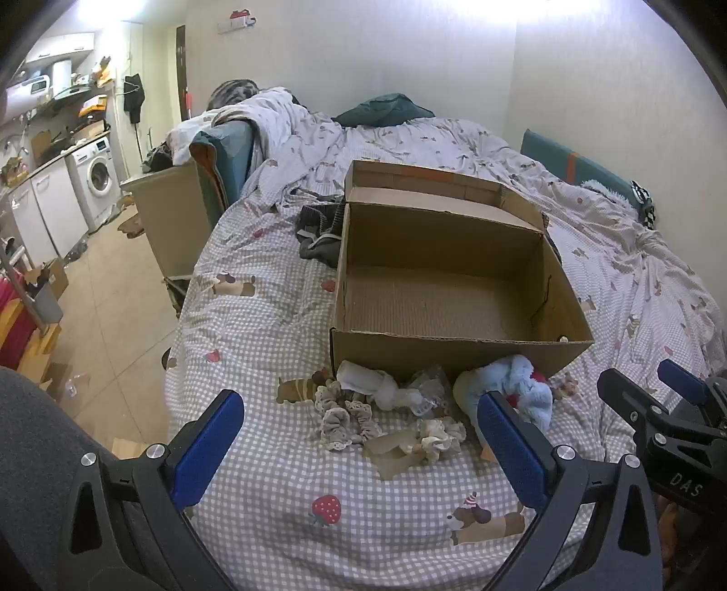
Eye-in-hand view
depth from camera for the cream scrunchie at column 438, row 433
Use centimeters.
Approximately 21.0 cm
What depth does the camera see the light blue plush at column 522, row 387 at (centimeters)?
Approximately 21.5 cm
What depth would a depth sensor at the camera report for the white rolled cloth at column 368, row 382 (centimeters)?
Approximately 26.0 cm
Do you think point column 126, row 260 or point column 562, row 271 is closer to the camera?
Point column 562, row 271
Which is farther from the spot the photo was taken from, point column 369, row 93 or point column 505, row 528?
Point column 369, row 93
how far away is point column 463, row 202 from the camera in this shot
Use centimeters.
Approximately 43.9 cm
Please compare point column 165, row 315 and point column 525, row 369 and say which is nearer to the camera.
Point column 525, row 369
How far apart, point to point, are the white rolled cloth at column 368, row 382 and the light blue plush at column 522, row 387 (centimeters)?
Approximately 14.5 cm
